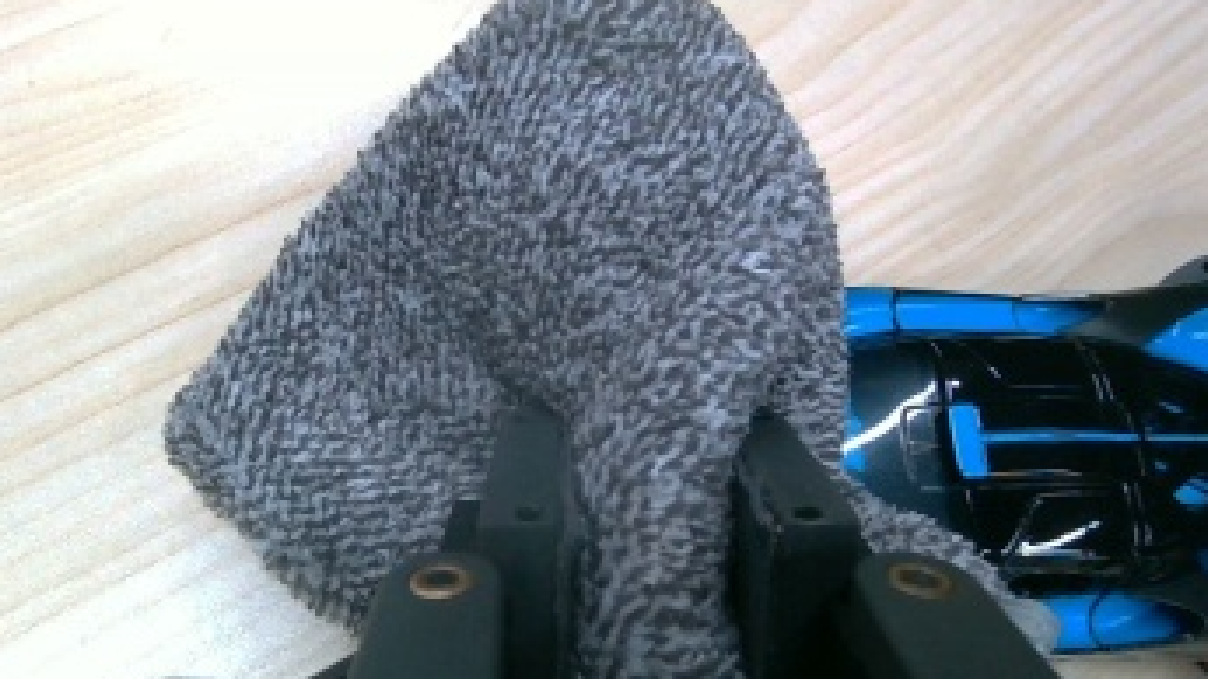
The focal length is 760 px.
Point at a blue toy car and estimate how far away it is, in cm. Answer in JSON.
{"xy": [1076, 421], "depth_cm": 12.0}
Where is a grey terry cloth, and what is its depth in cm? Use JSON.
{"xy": [565, 246], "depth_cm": 9.2}
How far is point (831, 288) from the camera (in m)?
0.092
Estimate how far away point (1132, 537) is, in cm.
11.8
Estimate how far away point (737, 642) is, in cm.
7.7
